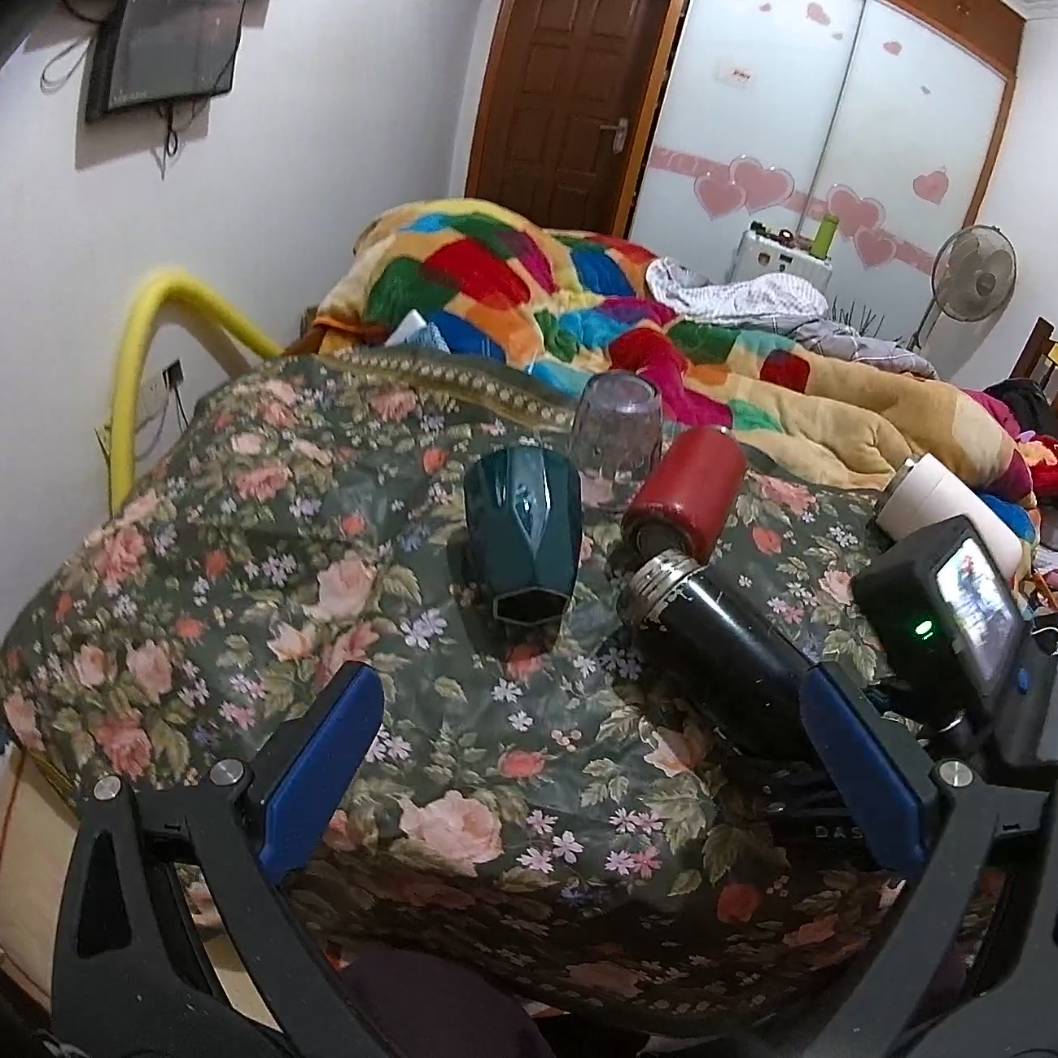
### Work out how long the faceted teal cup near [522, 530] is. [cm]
Approximately 10.7 cm.

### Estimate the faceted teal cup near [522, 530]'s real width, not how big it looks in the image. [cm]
Maybe 6.6 cm.

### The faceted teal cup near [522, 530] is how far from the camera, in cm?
Somewhere near 26.5 cm.

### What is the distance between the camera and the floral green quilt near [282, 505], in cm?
The depth is 34.8 cm.

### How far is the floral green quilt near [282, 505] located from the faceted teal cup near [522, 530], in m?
0.229 m

